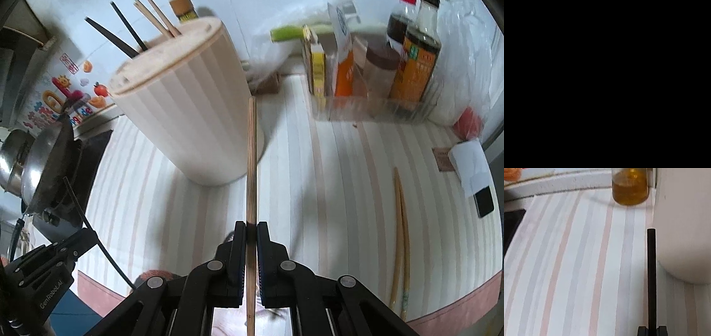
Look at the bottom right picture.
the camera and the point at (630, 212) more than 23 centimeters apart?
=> Yes
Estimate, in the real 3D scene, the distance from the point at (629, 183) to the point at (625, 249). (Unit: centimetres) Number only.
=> 13.0
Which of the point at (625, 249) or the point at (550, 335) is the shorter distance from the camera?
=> point at (550, 335)
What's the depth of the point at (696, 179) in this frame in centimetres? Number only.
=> 15.0
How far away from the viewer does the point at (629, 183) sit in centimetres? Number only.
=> 35.8
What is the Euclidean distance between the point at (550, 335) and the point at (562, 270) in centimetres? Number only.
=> 11.2
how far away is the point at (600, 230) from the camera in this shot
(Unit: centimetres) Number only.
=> 37.1
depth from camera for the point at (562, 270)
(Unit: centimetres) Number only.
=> 33.4
